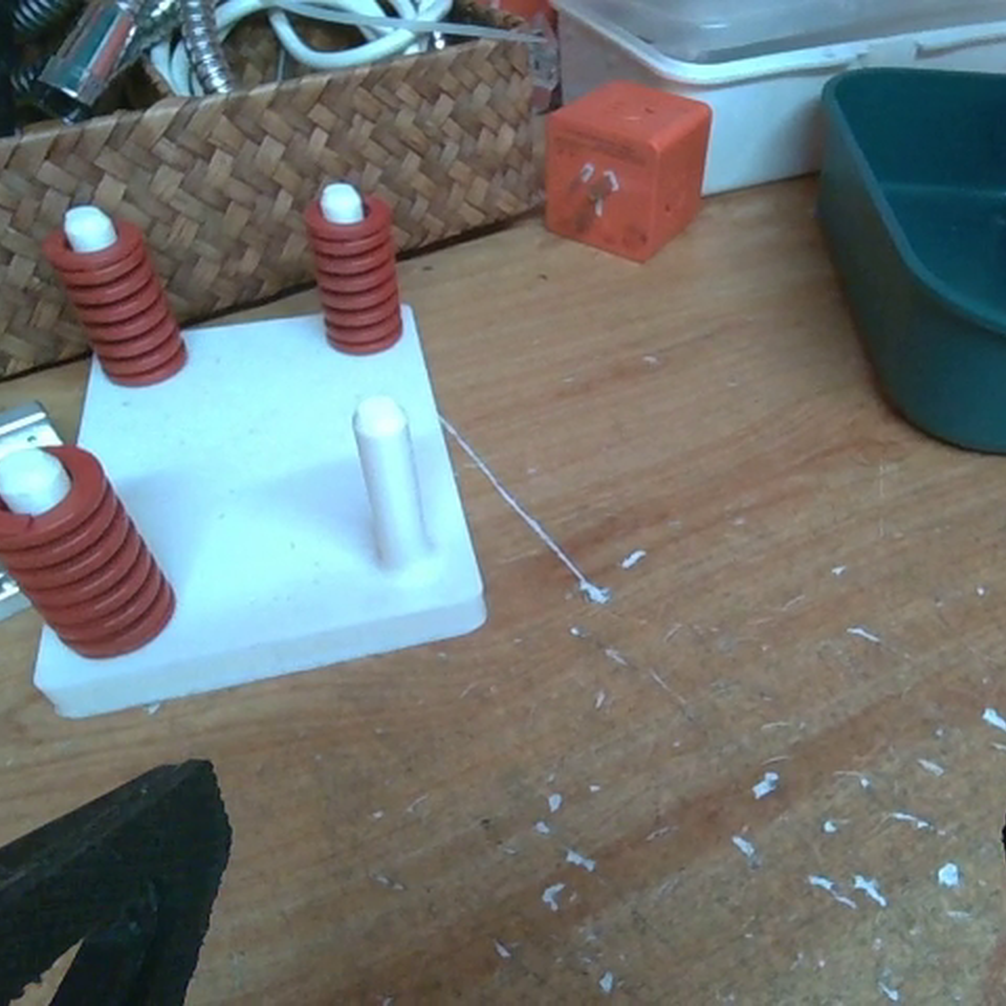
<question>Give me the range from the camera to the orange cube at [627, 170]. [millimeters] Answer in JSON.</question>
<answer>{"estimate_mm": 372}</answer>
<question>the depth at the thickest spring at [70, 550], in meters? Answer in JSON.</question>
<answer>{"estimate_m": 0.189}</answer>
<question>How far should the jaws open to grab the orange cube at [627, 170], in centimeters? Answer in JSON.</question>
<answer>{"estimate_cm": 8.1}</answer>
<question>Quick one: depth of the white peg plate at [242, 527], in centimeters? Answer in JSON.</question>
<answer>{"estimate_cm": 25.2}</answer>
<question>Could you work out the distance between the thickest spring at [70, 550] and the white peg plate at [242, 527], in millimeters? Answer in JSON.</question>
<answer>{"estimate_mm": 64}</answer>
